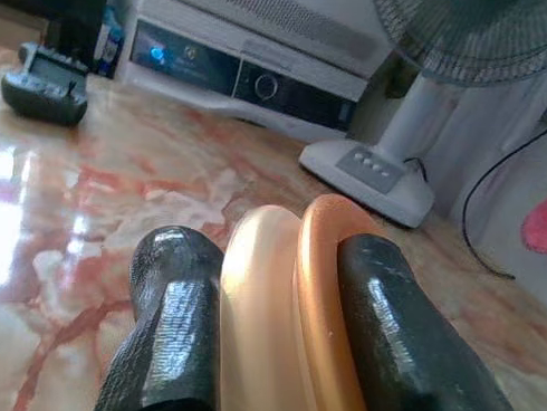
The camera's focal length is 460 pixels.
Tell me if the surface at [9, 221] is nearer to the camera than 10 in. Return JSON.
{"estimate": false}
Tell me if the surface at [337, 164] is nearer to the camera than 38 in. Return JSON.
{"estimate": true}
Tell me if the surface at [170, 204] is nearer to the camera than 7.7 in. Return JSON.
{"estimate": false}
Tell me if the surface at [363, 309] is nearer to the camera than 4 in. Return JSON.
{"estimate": true}
